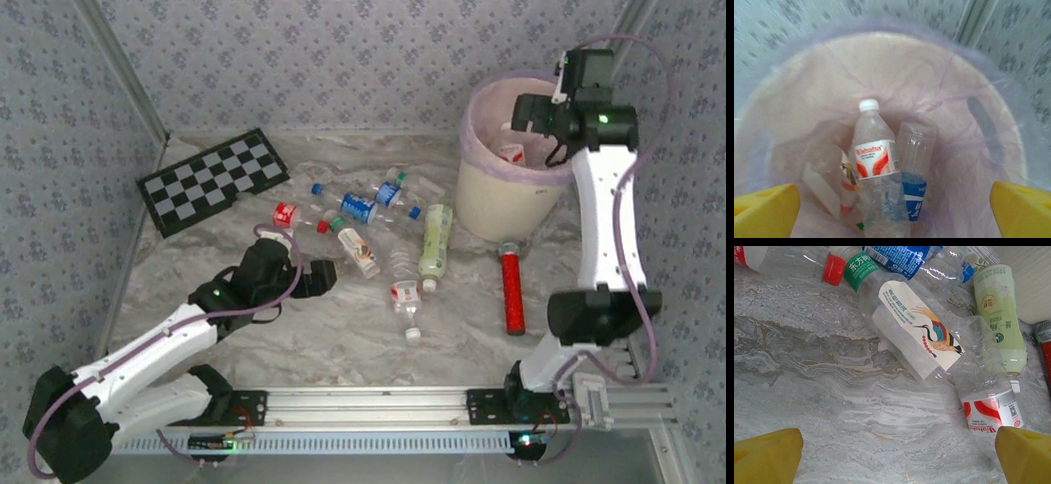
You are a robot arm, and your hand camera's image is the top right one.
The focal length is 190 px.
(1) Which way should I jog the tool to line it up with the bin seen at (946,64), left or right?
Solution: Right
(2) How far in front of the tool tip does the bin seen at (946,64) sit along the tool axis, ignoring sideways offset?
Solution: 16.0 cm
